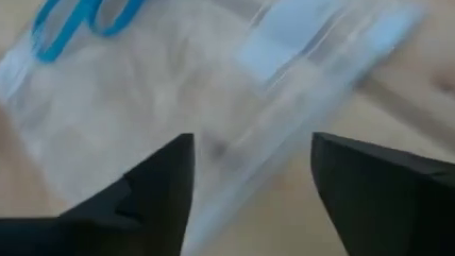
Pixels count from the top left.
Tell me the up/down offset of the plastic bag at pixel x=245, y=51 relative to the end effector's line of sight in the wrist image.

up: 1.8 cm

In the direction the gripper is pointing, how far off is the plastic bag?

roughly 4.9 cm

